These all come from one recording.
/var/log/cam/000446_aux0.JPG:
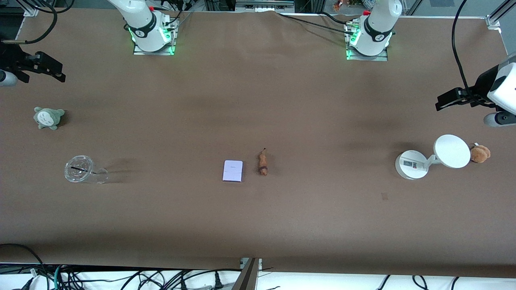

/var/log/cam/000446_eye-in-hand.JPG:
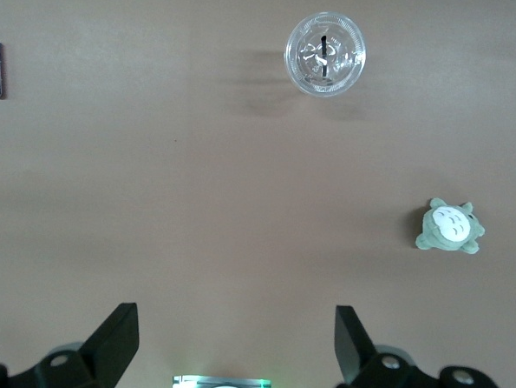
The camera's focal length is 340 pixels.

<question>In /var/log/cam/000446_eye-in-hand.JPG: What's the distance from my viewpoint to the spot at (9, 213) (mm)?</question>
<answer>599 mm.</answer>
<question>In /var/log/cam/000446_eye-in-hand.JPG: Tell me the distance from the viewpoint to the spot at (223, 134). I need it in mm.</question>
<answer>568 mm.</answer>
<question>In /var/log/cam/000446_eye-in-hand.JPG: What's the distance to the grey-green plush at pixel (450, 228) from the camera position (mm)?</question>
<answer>536 mm.</answer>
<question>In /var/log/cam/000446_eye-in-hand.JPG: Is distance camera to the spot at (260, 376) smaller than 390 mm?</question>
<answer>Nope.</answer>
